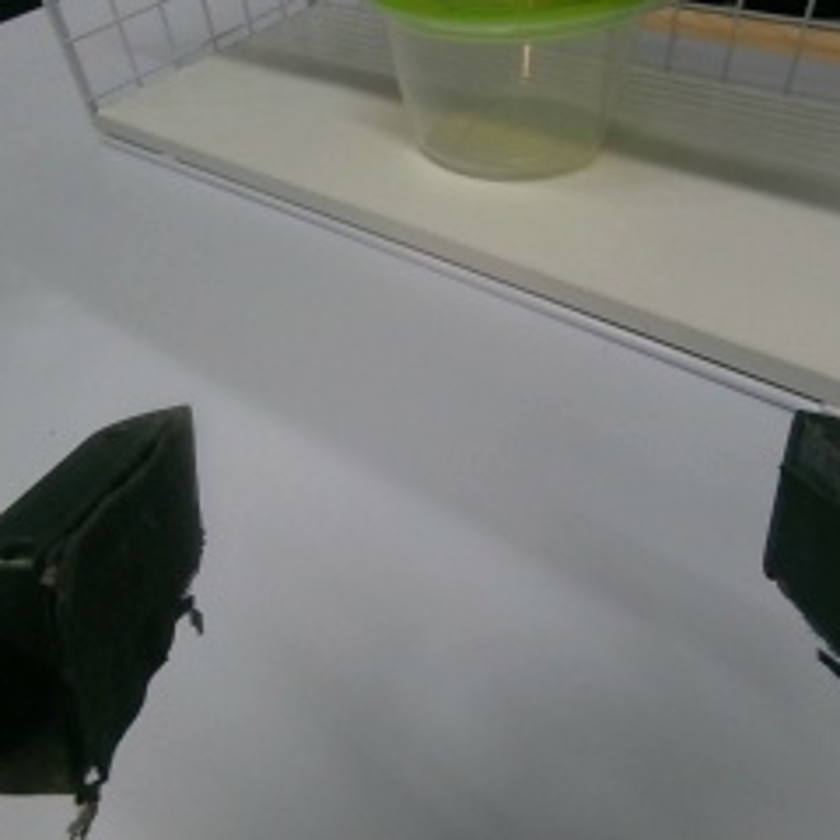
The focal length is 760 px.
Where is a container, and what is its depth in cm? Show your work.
Position in the image: (509, 68)
Endpoints: (400, 89), (617, 89)
Span in the image = 617 - 400 = 217 px
Physical span: about 7.6 cm
Distance from the camera = focal length * physical span / span in the image = 760 * 7.6 / 217 = 26.6 cm
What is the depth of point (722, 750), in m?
0.149
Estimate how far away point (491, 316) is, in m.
0.249
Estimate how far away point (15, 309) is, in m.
0.274
